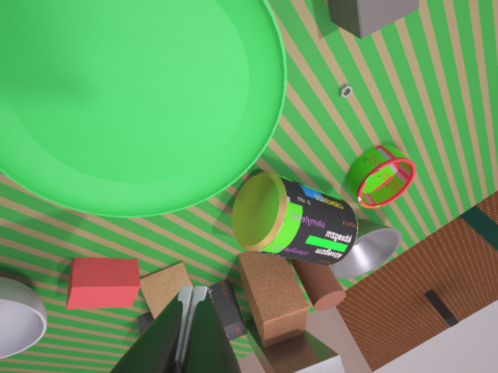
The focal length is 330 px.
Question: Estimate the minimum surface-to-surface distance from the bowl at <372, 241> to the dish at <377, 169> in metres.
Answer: around 0.028 metres

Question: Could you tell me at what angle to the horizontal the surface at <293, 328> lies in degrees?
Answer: around 0°

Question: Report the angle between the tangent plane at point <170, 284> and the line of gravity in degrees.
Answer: around 51°

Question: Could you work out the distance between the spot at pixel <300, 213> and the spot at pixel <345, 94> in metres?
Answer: around 0.111 metres

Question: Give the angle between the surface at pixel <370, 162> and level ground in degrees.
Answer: around 88°

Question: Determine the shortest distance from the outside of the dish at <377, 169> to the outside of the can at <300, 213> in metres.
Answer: around 0.015 metres

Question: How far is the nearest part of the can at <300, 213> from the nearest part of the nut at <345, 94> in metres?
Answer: around 0.086 metres

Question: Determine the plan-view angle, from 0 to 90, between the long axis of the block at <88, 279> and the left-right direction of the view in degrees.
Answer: around 27°

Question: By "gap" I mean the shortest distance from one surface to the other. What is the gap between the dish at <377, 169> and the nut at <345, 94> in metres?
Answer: around 0.083 metres

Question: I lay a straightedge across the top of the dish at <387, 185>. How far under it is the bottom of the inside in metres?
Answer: around 0.021 metres

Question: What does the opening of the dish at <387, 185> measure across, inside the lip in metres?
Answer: around 0.062 metres

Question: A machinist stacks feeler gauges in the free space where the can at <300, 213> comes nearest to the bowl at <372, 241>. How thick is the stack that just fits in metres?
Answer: around 0.042 metres

